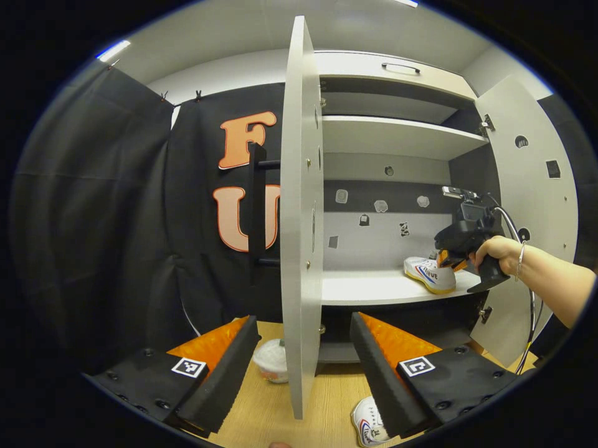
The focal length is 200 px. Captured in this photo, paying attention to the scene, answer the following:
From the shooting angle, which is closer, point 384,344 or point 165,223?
point 384,344

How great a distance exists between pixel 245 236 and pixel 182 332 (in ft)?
2.41

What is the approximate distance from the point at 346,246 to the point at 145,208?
95.2cm

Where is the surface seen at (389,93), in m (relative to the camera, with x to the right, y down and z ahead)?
(0.282, -0.475, 0.456)

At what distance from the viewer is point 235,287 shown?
86.1cm

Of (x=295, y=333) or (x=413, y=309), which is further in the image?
(x=413, y=309)

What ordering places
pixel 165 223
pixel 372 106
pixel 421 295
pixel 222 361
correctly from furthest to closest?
1. pixel 165 223
2. pixel 372 106
3. pixel 421 295
4. pixel 222 361

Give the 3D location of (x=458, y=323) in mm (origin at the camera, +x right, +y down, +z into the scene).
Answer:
(528, 378, 421)

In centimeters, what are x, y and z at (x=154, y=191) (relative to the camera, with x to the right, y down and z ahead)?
(-74.8, -19.4, 82.4)

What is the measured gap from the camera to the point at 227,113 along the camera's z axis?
861mm

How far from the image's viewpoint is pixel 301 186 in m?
0.14

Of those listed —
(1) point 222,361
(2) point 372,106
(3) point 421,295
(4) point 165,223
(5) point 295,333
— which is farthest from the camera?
(4) point 165,223

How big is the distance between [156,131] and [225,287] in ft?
3.45

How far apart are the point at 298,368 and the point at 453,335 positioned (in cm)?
57.5

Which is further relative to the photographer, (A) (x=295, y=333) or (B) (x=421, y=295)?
(B) (x=421, y=295)

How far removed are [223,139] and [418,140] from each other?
845 mm

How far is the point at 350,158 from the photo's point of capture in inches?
25.84

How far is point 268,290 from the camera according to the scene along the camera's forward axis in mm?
836

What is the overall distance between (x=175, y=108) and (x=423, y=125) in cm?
134.6

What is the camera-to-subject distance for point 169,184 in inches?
34.31

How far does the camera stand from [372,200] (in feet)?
2.14

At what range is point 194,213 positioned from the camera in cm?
87.7

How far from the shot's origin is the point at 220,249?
2.813ft
